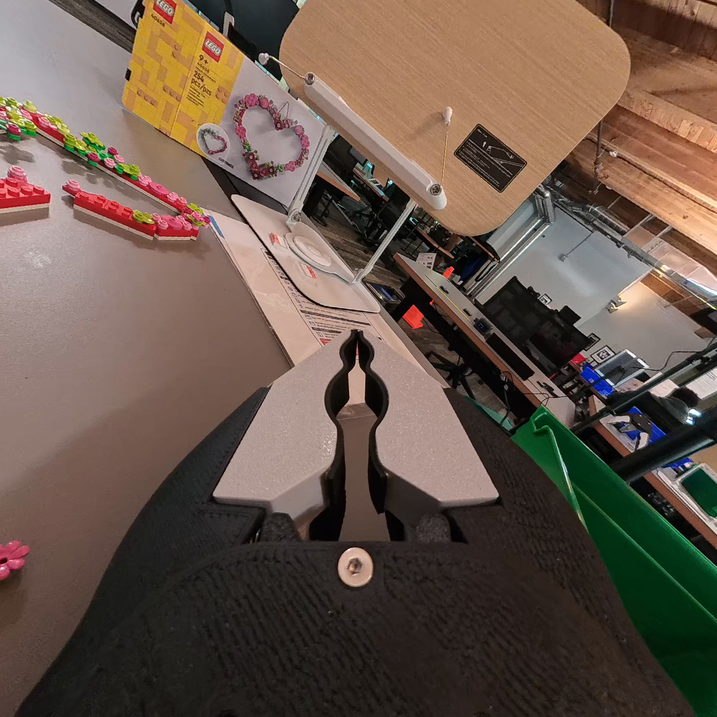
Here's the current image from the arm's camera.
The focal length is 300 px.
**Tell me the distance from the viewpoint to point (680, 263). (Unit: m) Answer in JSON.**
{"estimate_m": 4.884}

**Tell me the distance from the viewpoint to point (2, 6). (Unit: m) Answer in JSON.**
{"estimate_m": 0.380}

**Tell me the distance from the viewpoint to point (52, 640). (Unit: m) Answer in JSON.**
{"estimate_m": 0.088}

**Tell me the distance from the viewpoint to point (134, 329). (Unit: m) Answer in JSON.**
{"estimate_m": 0.177}

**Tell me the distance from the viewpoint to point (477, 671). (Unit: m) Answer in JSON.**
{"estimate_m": 0.040}

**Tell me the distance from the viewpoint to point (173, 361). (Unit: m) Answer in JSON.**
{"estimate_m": 0.179}

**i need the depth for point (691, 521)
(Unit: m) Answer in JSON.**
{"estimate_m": 1.021}

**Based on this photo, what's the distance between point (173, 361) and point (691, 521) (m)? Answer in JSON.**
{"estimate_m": 1.598}

